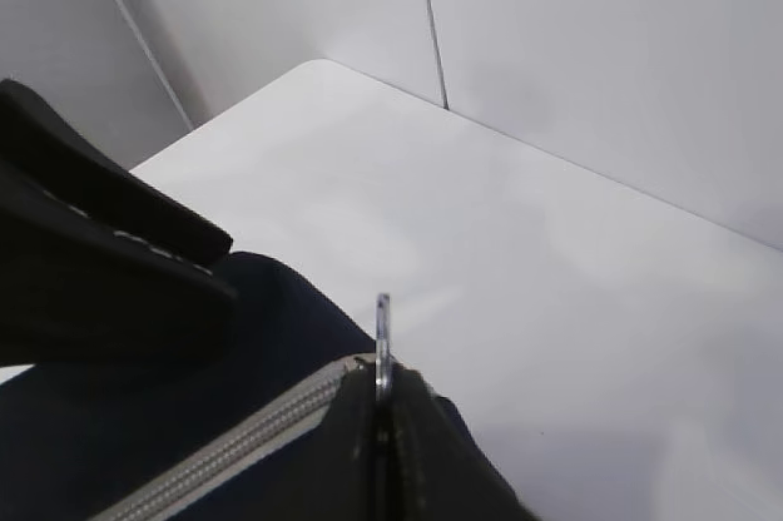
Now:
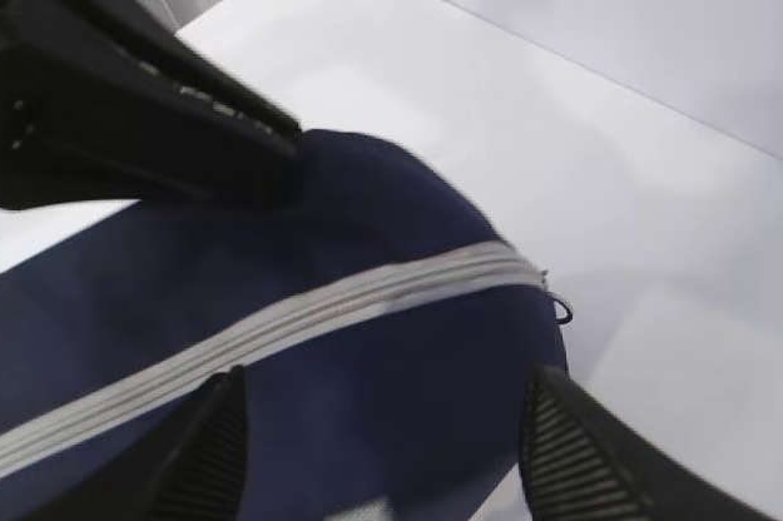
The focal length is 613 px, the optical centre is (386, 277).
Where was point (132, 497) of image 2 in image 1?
on the gripper
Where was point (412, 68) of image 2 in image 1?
[405, 181]
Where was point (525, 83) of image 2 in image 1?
[531, 195]
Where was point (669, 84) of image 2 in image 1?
[701, 193]
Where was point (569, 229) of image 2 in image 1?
[589, 367]
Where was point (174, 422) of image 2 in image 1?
on the gripper
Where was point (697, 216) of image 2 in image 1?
[753, 352]
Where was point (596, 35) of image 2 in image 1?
[609, 141]
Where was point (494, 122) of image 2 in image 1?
[495, 237]
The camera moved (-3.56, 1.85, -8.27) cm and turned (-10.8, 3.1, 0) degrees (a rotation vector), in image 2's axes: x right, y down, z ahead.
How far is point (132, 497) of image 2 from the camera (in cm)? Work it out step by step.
Match in image 1: it moves with the camera, so can't triangulate
Depth ≈ 7.5 cm
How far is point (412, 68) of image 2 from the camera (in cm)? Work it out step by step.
Match in image 1: (405, 181)
Lens distortion: small
Without the rotation = (405, 181) rotated by (10.8, -3.1, 0) degrees = (372, 58)
Parallax in x = 372 − 412 = -40 px
Pixels from centre = 372 − 386 = -14 px
Depth = (focal length × move right − pixels from centre × move ahead) ÷ parallax = (613 × (-3.56) − (-14) × (-8.27)) ÷ (-40) = (-2182.28 − 115.78) ÷ (-40) = -2298.06 ÷ (-40) = 57.5 cm
